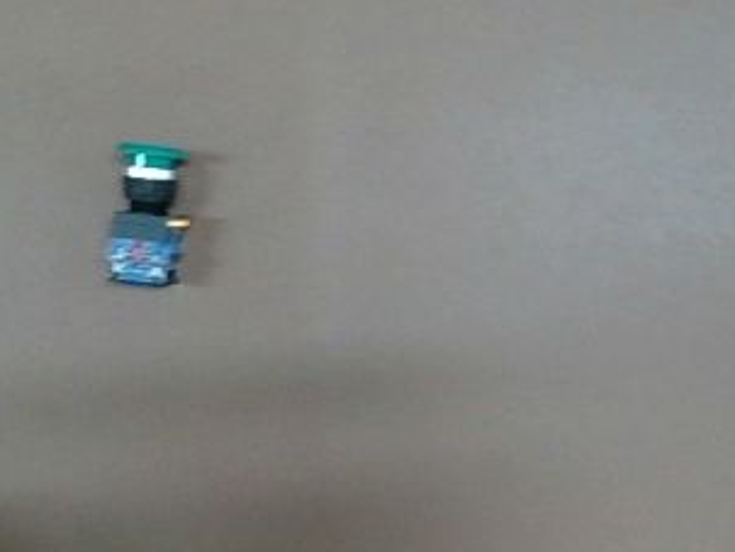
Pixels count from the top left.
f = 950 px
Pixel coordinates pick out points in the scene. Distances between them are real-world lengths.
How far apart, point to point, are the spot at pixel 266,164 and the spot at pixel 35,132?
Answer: I'd say 0.138 m.
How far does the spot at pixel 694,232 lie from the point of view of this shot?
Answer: Approximately 0.532 m.
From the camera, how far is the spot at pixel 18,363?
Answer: 0.579 m.
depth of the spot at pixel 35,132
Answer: Maybe 0.573 m.
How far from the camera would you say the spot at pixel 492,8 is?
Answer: About 0.541 m from the camera.
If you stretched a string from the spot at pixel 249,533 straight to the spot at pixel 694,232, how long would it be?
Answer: Around 0.318 m, point to point.
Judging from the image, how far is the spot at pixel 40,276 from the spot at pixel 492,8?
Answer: Approximately 0.307 m.
